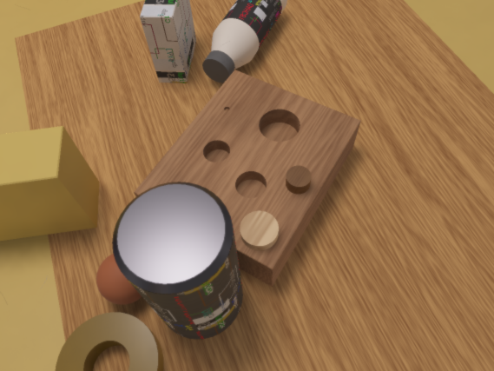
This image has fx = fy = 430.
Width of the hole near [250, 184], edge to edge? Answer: 25 mm
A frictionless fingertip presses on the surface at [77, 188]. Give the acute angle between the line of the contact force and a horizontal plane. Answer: 0 deg
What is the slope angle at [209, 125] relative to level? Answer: 0 deg
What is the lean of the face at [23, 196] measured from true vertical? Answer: 0 deg
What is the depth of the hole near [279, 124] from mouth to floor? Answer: 18 mm
